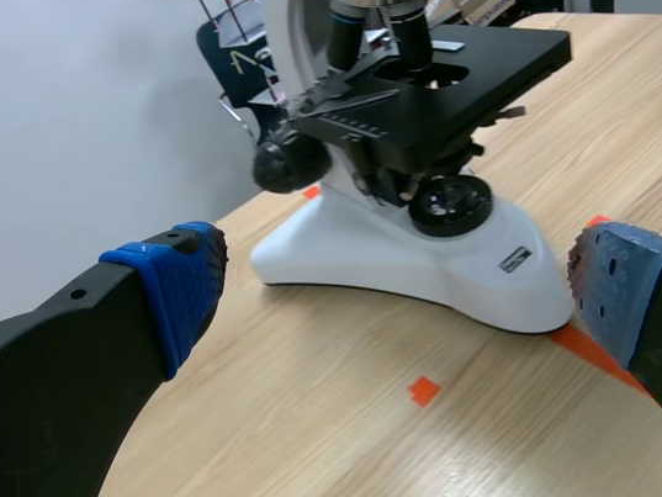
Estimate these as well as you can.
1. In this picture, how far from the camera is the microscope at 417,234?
14.4 in.
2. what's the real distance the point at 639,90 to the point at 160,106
About 47.6 in, straight-line.
